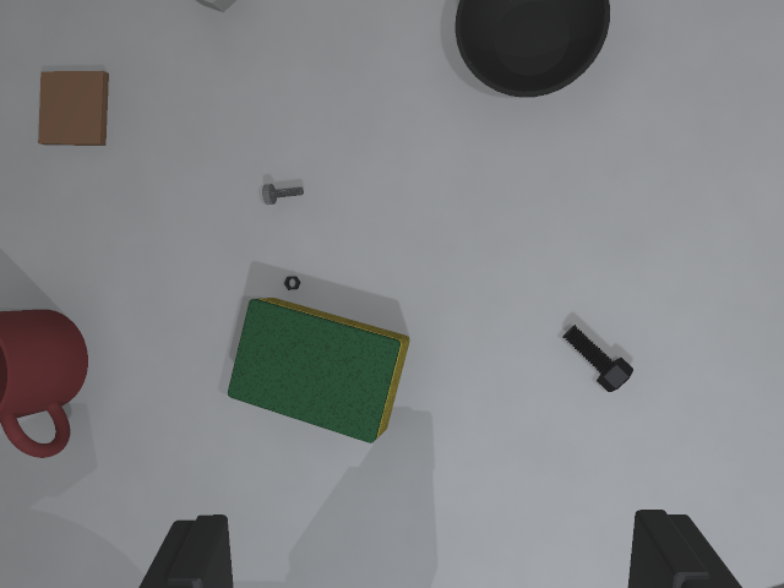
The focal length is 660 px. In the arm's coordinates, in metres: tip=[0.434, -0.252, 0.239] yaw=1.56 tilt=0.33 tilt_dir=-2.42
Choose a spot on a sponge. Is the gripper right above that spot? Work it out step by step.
Sponge: pixel (319, 368)
Where the gripper would land: (499, 389)
Error right in the image ~ -0.114 m
Error up in the image ~ 0.018 m
Image right, in the arm's axes = (cos(yaw), sin(yaw)) = (cos(1.56), sin(1.56)) = (0.011, 1.000)
Image up, in the arm's axes = (-sin(yaw), cos(yaw)) = (-1.000, 0.011)
Move = error right * image right + error up * image up = -0.114 * (0.011, 1.000) + 0.018 * (-1.000, 0.011) = (-0.019, -0.114) m
Goal = tip + move = (0.434, -0.252) + (-0.019, -0.114) = (0.415, -0.366) m
Distance to move = sqrt((-0.019)**2 + (-0.114)**2) = 0.116 m
Lined up (within 0.02 m)? 0.116 >= 0.02, so no
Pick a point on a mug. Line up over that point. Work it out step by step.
Mug: pixel (39, 374)
Where the gripper would land: (499, 389)
Error right in the image ~ -0.315 m
Error up in the image ~ 0.012 m
Image right, in the arm's axes = (cos(yaw), sin(yaw)) = (cos(1.56), sin(1.56)) = (0.011, 1.000)
Image up, in the arm's axes = (-sin(yaw), cos(yaw)) = (-1.000, 0.011)
Move = error right * image right + error up * image up = -0.315 * (0.011, 1.000) + 0.012 * (-1.000, 0.011) = (-0.015, -0.315) m
Goal = tip + move = (0.434, -0.252) + (-0.015, -0.315) = (0.419, -0.567) m
Distance to move = sqrt((-0.015)**2 + (-0.315)**2) = 0.315 m
Lined up before moving (within 0.02 m)? 0.315 >= 0.02, so no
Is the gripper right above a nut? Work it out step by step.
Nut: pixel (297, 283)
Where the gripper would land: (499, 389)
Error right in the image ~ -0.141 m
Error up in the image ~ 0.073 m
Image right, in the arm's axes = (cos(yaw), sin(yaw)) = (cos(1.56), sin(1.56)) = (0.011, 1.000)
Image up, in the arm's axes = (-sin(yaw), cos(yaw)) = (-1.000, 0.011)
Move = error right * image right + error up * image up = -0.141 * (0.011, 1.000) + 0.073 * (-1.000, 0.011) = (-0.075, -0.140) m
Goal = tip + move = (0.434, -0.252) + (-0.075, -0.140) = (0.359, -0.392) m
Distance to move = sqrt((-0.075)**2 + (-0.140)**2) = 0.159 m
Lined up (within 0.02 m)? 0.159 >= 0.02, so no
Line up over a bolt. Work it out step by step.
Bolt: pixel (599, 360)
Where the gripper would land: (499, 389)
Error right in the image ~ 0.064 m
Error up in the image ~ 0.022 m
Image right, in the arm's axes = (cos(yaw), sin(yaw)) = (cos(1.56), sin(1.56)) = (0.011, 1.000)
Image up, in the arm's axes = (-sin(yaw), cos(yaw)) = (-1.000, 0.011)
Move = error right * image right + error up * image up = 0.064 * (0.011, 1.000) + 0.022 * (-1.000, 0.011) = (-0.021, 0.064) m
Goal = tip + move = (0.434, -0.252) + (-0.021, 0.064) = (0.413, -0.188) m
Distance to move = sqrt((-0.021)**2 + 0.064**2) = 0.067 m
Lined up before moving (within 0.02 m)? 0.067 >= 0.02, so no
